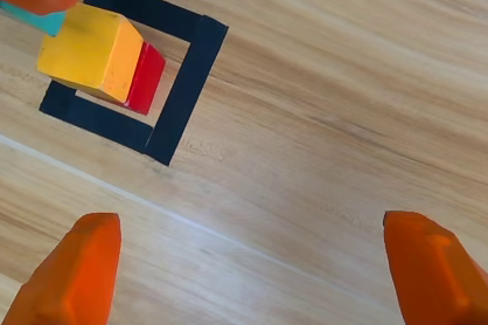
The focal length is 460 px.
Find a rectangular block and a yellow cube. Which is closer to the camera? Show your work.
Rectangular block: pixel (150, 67), depth: about 28.5 cm
Yellow cube: pixel (92, 53), depth: about 23.4 cm
Compare the depths: 23.4 < 28.5
Closer: yellow cube
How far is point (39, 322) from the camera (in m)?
0.090
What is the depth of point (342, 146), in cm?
30.2
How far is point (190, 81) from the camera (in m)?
0.311
